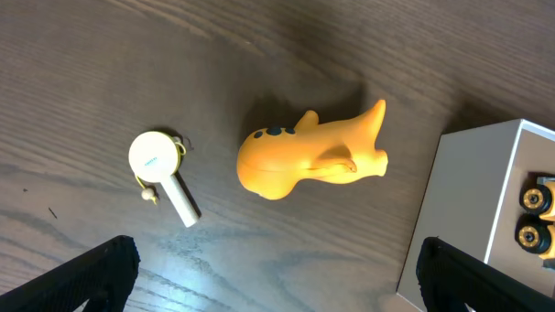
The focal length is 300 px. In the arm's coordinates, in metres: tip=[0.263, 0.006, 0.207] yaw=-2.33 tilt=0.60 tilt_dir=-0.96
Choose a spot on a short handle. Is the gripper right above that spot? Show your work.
Short handle: pixel (179, 202)
Where the gripper would land: (243, 206)
Offset right in the picture ~ -0.063 m
Offset up in the picture ~ 0.004 m
Picture right, in the arm's axes = (cos(yaw), sin(yaw)) = (cos(-2.33), sin(-2.33)) = (-0.688, -0.725)
Picture up, in the arm's axes = (-sin(yaw), cos(yaw)) = (0.725, -0.688)
Move = offset right * picture right + offset up * picture up = -0.063 * (-0.688, -0.725) + 0.004 * (0.725, -0.688) = (0.046, 0.043) m
Target = tip + move = (0.263, 0.006) + (0.046, 0.043) = (0.309, 0.049) m
Distance to move = sqrt(0.046**2 + 0.043**2) = 0.063 m
Lined up (within 0.02 m)? 0.063 >= 0.02, so no
